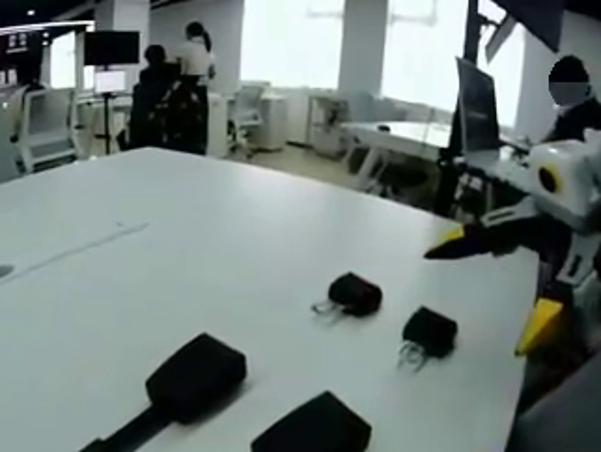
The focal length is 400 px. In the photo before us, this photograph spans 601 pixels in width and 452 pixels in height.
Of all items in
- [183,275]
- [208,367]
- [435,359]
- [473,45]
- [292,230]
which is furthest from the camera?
[473,45]

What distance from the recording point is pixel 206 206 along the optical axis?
0.698 meters

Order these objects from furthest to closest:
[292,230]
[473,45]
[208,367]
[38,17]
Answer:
[38,17] > [473,45] > [292,230] > [208,367]

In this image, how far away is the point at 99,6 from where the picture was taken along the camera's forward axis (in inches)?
203.40

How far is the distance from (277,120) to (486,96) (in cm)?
440.8

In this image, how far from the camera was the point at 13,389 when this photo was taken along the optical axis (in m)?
0.253

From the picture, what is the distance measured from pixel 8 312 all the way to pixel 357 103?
2852mm

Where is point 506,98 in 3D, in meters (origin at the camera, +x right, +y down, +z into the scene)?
(2.186, -1.403, 3.649)

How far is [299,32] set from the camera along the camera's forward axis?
4.938 meters

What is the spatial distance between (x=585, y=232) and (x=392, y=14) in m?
4.797

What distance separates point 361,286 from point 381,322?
0.147ft

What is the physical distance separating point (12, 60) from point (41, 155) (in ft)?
3.386

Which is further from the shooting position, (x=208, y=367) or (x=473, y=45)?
(x=473, y=45)

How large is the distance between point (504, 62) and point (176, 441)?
4443 millimetres

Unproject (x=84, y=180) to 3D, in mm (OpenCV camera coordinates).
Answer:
(-495, -121, 823)

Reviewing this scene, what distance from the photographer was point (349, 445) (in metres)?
0.231

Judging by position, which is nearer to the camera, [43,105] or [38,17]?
[43,105]

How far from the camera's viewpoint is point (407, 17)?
13.614ft

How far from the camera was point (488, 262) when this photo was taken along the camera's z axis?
0.591m

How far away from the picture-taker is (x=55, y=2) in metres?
4.909

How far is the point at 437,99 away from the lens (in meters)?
4.244

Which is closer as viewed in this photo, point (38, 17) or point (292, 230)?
point (292, 230)

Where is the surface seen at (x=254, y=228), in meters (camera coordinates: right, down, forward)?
(-0.071, 0.004, 0.618)
